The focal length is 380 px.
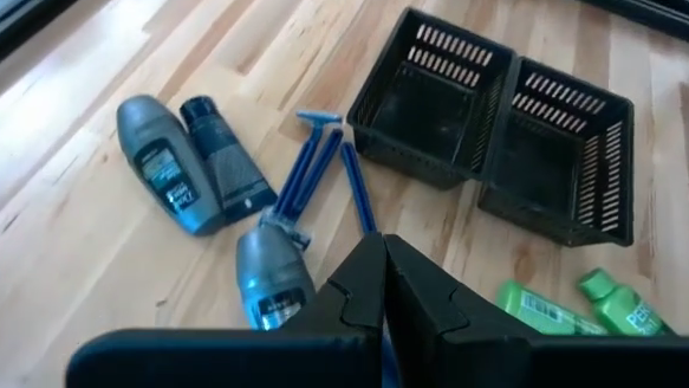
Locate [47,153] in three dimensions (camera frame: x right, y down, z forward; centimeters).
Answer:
(-22.6, -3.1, 29.0)

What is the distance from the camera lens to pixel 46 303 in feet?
0.801

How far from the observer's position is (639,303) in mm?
282

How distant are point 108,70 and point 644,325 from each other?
0.475 meters

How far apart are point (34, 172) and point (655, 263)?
509 mm

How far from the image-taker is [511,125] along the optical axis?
378 millimetres

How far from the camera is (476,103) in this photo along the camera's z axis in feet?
1.216

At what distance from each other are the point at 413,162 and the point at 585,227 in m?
0.135

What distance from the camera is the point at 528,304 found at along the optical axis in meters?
0.268

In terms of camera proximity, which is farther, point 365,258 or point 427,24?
point 427,24

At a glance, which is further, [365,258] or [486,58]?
[486,58]

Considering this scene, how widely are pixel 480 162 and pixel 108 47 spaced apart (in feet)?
1.119

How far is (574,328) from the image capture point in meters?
0.265

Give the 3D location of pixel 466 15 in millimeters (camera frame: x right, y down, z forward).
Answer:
(143, -209, 445)

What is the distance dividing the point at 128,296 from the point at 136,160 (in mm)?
92

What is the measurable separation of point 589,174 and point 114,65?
1.433ft

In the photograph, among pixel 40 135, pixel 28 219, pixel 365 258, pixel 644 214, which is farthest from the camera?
pixel 644 214

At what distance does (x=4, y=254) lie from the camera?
25.3 cm

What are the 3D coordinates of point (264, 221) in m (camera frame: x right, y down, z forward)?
(-0.056, 0.019, 0.269)

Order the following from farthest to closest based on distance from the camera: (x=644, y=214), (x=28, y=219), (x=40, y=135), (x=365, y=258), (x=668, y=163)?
(x=668, y=163), (x=644, y=214), (x=40, y=135), (x=28, y=219), (x=365, y=258)

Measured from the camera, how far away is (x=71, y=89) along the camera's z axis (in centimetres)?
31.8

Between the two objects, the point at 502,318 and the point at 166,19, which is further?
the point at 166,19

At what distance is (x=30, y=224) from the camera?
26.5cm
